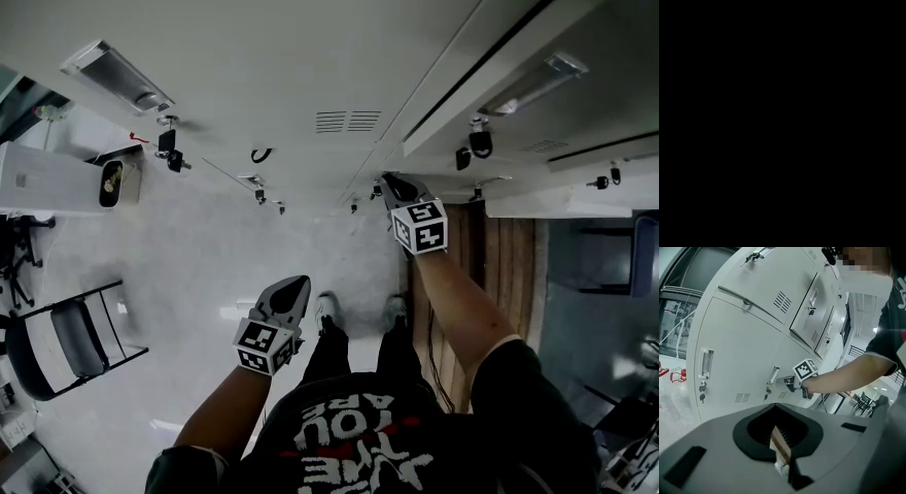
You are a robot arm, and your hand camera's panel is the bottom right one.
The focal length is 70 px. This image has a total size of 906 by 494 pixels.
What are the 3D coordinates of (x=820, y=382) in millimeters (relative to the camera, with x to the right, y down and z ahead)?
(140, 44, 264)

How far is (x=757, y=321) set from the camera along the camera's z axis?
0.21m

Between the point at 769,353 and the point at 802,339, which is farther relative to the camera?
the point at 802,339

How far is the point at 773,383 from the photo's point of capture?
408 mm

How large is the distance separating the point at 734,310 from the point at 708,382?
256 mm

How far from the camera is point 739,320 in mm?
174

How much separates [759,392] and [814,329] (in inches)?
18.45

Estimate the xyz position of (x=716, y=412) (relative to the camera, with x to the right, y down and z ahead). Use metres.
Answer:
(-0.323, 0.217, 0.257)

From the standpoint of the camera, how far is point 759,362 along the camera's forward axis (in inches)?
11.39

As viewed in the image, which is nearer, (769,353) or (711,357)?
(711,357)

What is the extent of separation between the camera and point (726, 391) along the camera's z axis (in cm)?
25.4

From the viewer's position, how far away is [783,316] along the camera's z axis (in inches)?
10.07

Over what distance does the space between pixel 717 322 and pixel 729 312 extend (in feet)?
0.14

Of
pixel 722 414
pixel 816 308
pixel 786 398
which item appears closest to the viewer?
pixel 722 414

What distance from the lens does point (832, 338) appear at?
0.62 metres

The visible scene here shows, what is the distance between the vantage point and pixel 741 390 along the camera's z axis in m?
0.30

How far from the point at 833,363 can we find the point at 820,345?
0.66m

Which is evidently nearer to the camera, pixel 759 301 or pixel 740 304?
pixel 740 304

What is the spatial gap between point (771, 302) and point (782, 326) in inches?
3.90

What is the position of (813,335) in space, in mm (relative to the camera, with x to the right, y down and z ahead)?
(193, -210, 419)

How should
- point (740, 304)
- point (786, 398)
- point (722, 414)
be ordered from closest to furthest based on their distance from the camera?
point (740, 304)
point (722, 414)
point (786, 398)

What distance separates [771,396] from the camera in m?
0.45

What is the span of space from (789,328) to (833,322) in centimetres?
46.6
